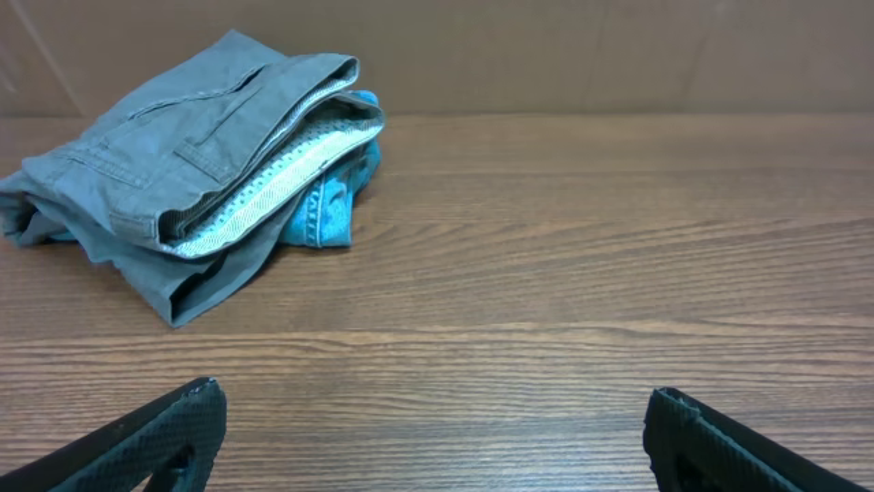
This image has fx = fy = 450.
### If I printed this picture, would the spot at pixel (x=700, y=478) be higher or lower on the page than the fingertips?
Lower.

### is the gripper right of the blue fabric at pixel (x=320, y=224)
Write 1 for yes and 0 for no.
1

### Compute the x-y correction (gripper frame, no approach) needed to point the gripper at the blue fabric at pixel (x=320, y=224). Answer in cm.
Left 9.7 cm / down 7.0 cm.

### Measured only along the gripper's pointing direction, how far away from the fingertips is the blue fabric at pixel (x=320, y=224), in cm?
26.2 cm.

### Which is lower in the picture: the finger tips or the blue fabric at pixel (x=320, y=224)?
The finger tips.

